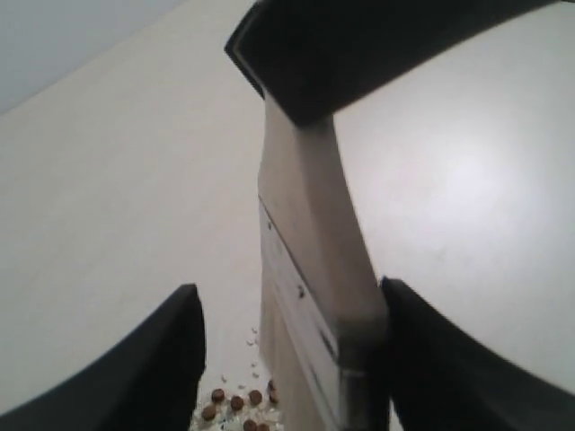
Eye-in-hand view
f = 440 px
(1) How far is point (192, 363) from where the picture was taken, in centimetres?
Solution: approximately 10.4 centimetres
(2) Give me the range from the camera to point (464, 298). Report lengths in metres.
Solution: approximately 0.300 metres
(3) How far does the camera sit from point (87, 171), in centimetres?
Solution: approximately 39.5 centimetres
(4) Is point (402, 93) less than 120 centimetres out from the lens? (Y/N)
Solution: Y
